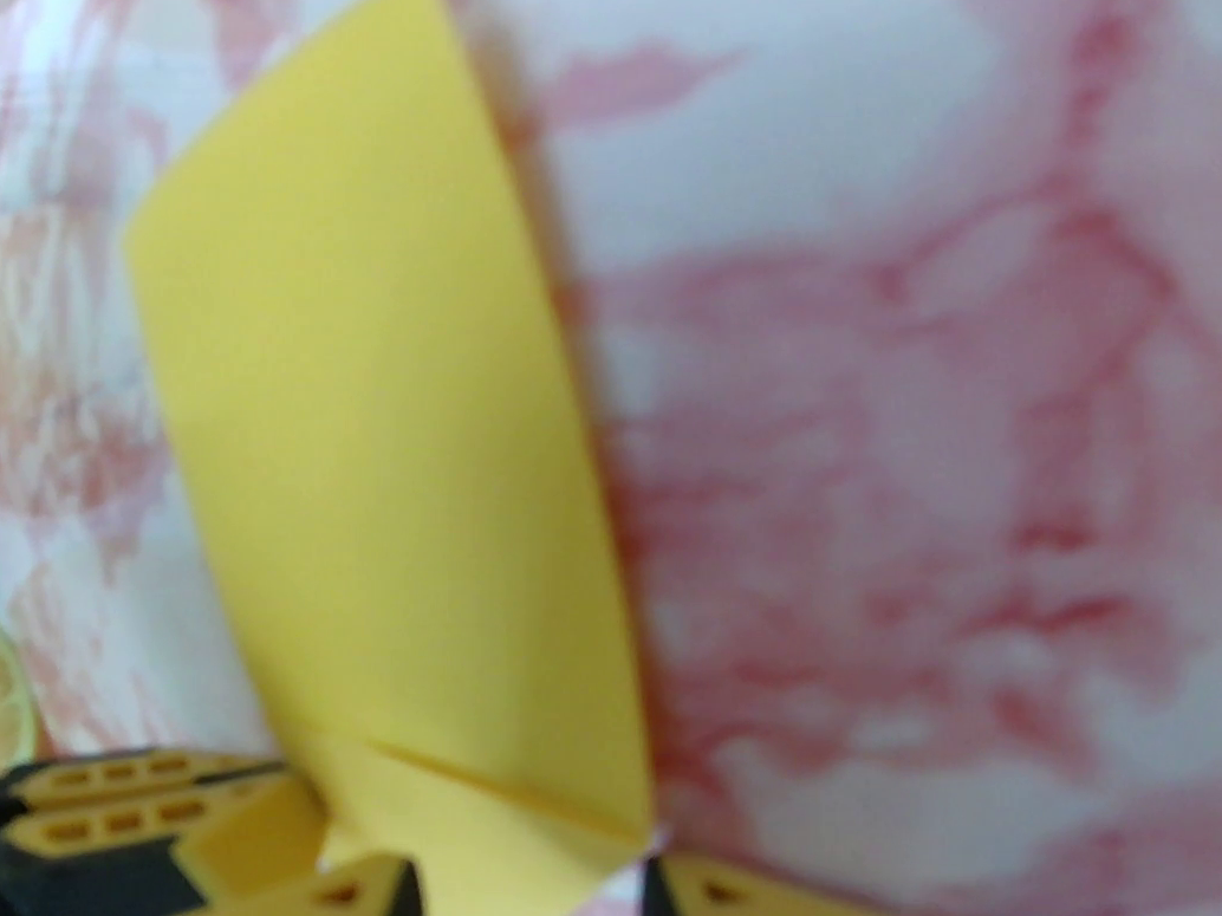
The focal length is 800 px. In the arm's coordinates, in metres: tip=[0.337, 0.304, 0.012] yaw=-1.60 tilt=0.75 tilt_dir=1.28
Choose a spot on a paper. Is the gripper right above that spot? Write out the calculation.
Paper: at (379, 469)
Going straight down, the gripper lands at: (600, 868)
Gap right in the picture ≈ -0.036 m
Gap up in the picture ≈ 0.048 m
Picture right, in the arm's axes = (cos(yaw), sin(yaw)) = (cos(-1.60), sin(-1.60)) = (-0.029, -1.000)
Picture up, in the arm's axes = (-sin(yaw), cos(yaw)) = (1.000, -0.029)
Move = gap right · picture right + gap up · picture up = -0.036 · (-0.029, -1.000) + 0.048 · (1.000, -0.029) = (0.049, 0.035) m
Goal = tip + move = (0.337, 0.304) + (0.049, 0.035) = (0.386, 0.339) m
Distance to move = √(0.049² + 0.035²) = 0.060 m
Lined up (within 0.02 m)? 0.060 ≥ 0.02, so no
